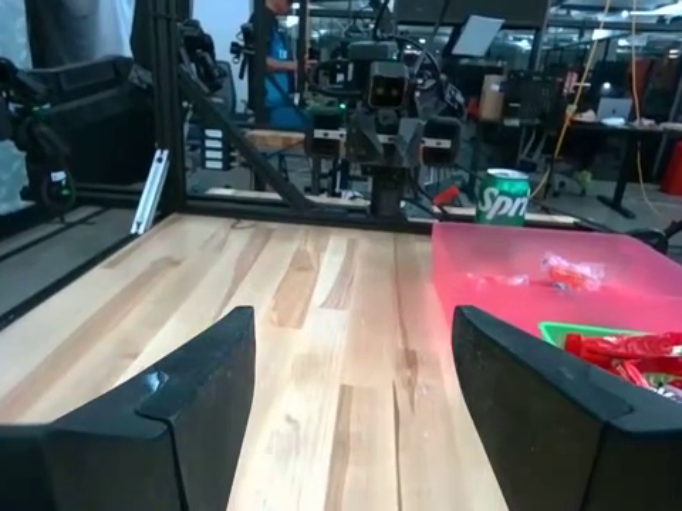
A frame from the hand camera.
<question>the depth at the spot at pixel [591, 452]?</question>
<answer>I'd say 0.063 m.</answer>
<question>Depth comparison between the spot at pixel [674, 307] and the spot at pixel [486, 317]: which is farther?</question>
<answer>The farther one is the spot at pixel [674, 307].</answer>
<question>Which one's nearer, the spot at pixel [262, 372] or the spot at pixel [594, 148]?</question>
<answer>The spot at pixel [262, 372] is closest.</answer>
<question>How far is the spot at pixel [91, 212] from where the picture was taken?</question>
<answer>I'd estimate 0.774 m.</answer>
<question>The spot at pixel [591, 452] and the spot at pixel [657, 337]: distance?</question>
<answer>About 0.375 m, straight-line.</answer>
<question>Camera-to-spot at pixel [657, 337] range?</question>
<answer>I'd say 0.370 m.</answer>
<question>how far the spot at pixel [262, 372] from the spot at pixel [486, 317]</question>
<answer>About 0.317 m.</answer>
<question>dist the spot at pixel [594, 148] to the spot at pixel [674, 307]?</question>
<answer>It comes to 4.469 m.</answer>
